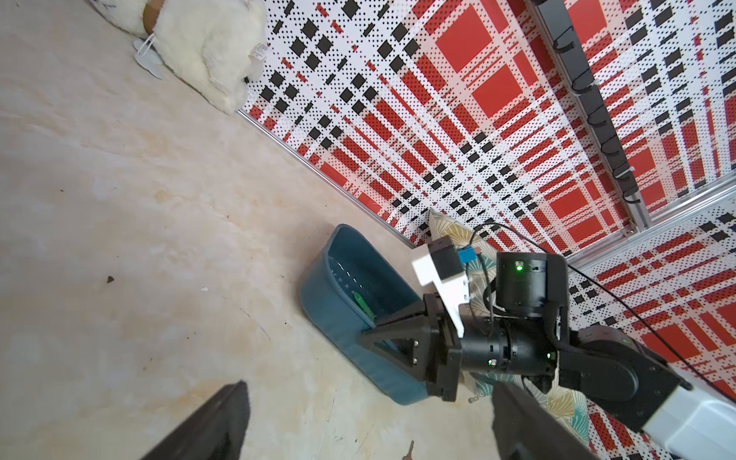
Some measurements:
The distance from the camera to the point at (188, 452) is 7.0cm.
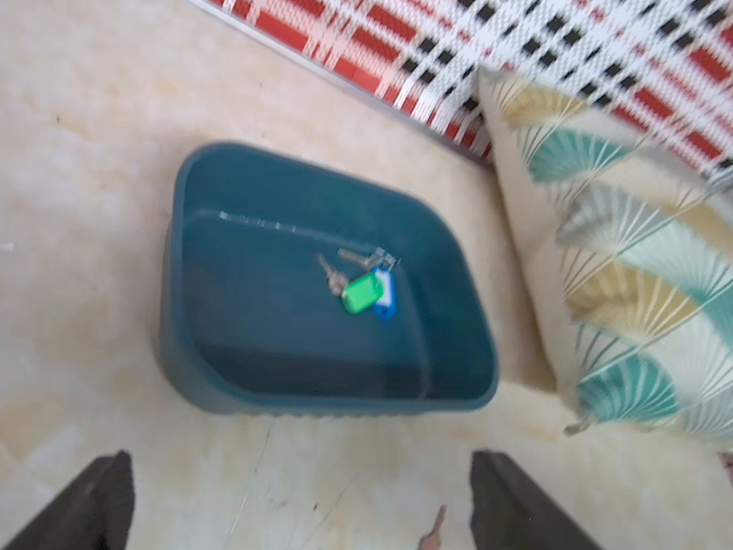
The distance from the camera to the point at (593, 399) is 38.0cm.
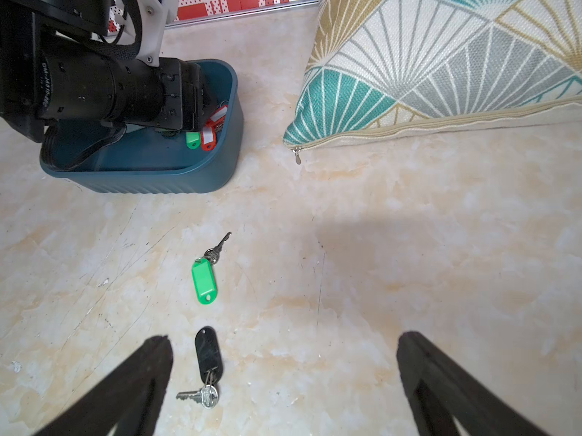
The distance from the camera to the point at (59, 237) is 32.0cm.
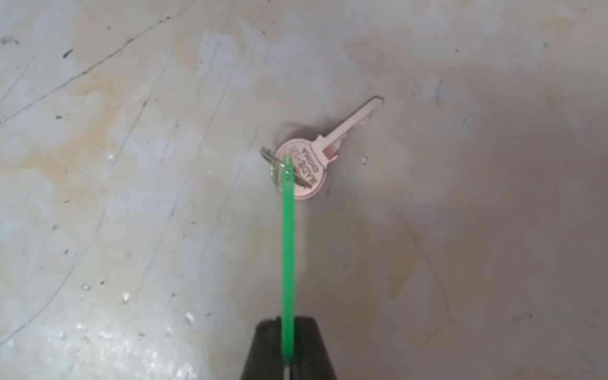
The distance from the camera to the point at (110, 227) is 11.2cm.
